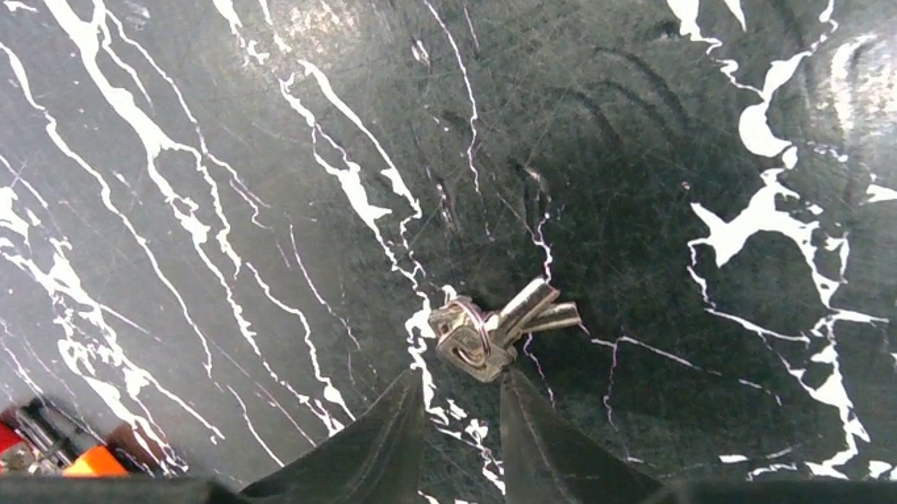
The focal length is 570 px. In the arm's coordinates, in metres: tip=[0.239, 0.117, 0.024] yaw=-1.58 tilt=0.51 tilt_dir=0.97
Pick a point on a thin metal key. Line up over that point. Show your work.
Thin metal key: at (476, 333)
Spot straight below the gripper: (452, 354)
Error right in the picture ≈ 0.007 m
Error up in the picture ≈ 0.009 m
Picture right, in the arm's axes = (cos(yaw), sin(yaw)) = (cos(-1.58), sin(-1.58)) = (-0.009, -1.000)
Picture up, in the arm's axes = (-sin(yaw), cos(yaw)) = (1.000, -0.009)
Move = error right × picture right + error up × picture up = 0.007 × (-0.009, -1.000) + 0.009 × (1.000, -0.009) = (0.009, -0.007) m
New position = tip + move = (0.239, 0.117) + (0.009, -0.007) = (0.248, 0.110) m
Length of the move = √(0.009² + (-0.007)²) = 0.011 m
Lined up before the move (within 0.02 m)? 0.011 < 0.02, so yes
